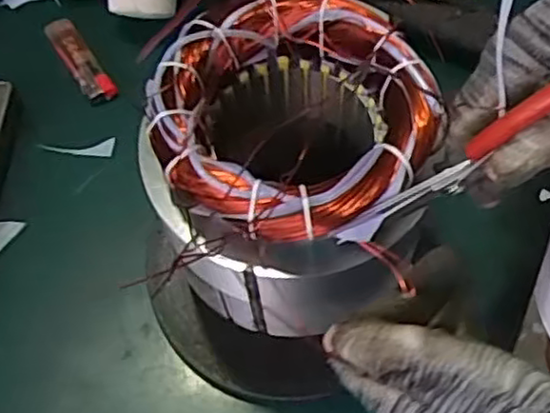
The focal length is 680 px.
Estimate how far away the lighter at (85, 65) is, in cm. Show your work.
Edges: (54, 20), (108, 100)
Real size ≈ 7.7 cm
Size in the image = √((108 − 54)² + (100 − 20)²) = 97 px
Depth = focal length × real size ÷ size in the image = 680 × 7.7 ÷ 97 = 54.0 cm
